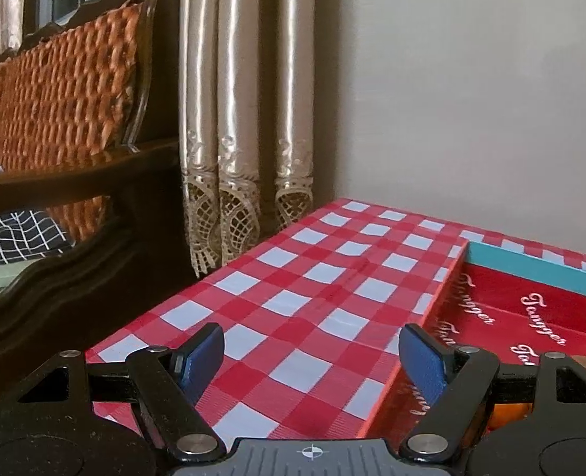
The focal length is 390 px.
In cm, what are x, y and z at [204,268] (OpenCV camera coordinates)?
(-14.4, 5.0, 62.8)

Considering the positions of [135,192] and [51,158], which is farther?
[51,158]

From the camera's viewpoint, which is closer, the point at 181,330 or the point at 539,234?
the point at 181,330

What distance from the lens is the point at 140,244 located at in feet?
2.176

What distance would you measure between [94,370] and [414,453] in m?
0.079

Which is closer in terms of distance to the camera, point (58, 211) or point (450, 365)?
point (450, 365)

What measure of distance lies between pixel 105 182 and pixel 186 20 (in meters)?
0.275

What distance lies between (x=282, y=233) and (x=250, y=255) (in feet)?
0.210

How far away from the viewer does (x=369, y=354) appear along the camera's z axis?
10.61 inches

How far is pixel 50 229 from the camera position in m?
0.710

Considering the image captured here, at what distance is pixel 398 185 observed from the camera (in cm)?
59.0

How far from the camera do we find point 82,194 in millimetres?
509

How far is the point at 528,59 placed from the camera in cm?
41.6

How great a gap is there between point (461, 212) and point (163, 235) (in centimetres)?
50.4

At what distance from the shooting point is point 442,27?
0.468 meters

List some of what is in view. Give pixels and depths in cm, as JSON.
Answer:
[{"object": "box", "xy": [549, 277], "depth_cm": 27.8}]

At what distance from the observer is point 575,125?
40.9cm

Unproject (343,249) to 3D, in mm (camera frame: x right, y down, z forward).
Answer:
(55, 12, 428)
